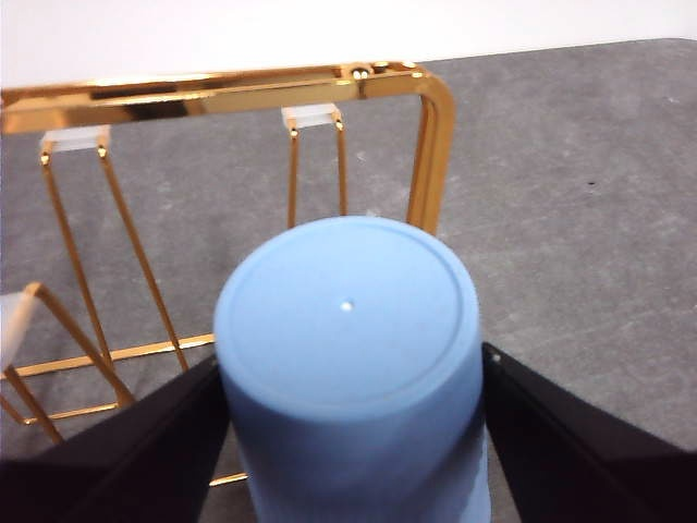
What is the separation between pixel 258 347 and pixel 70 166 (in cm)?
43.5

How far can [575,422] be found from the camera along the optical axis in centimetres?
9.0

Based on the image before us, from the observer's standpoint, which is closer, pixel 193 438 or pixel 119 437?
pixel 119 437

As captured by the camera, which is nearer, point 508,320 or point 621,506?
point 621,506

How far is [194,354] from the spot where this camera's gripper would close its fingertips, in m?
0.186

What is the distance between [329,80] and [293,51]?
481 mm

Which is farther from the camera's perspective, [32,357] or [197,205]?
[197,205]

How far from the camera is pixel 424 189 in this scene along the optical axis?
15.6 centimetres

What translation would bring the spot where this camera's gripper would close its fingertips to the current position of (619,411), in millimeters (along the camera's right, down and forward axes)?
(142, 54, 136)

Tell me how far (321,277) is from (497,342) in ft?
0.718

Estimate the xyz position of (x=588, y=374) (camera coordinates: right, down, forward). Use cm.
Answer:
(13.3, 6.5, 28.6)

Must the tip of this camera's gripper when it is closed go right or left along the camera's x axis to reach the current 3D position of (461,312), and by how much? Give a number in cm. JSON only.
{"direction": "right", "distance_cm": 2.2}

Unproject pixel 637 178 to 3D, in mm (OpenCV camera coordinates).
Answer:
(248, -74, 440)

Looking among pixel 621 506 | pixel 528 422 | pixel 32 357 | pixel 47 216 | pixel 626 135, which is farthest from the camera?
pixel 626 135

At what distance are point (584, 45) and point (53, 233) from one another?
2.139 feet

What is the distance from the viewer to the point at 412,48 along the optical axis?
595 mm

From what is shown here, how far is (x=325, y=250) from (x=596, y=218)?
344 mm

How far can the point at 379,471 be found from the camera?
0.095 meters

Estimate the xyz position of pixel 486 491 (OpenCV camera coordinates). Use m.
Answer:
(0.033, 0.059, 0.128)

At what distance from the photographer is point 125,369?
0.927 ft

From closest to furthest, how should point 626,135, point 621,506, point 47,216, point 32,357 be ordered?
point 621,506 < point 32,357 < point 47,216 < point 626,135

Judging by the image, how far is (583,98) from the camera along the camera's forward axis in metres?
0.559

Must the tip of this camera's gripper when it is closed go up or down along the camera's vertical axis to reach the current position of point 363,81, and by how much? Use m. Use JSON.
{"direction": "up", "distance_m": 0.073}

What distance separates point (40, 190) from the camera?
418 mm

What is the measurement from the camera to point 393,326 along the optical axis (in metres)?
0.100

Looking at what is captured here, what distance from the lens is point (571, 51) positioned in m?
0.663

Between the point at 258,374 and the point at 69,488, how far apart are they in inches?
1.34
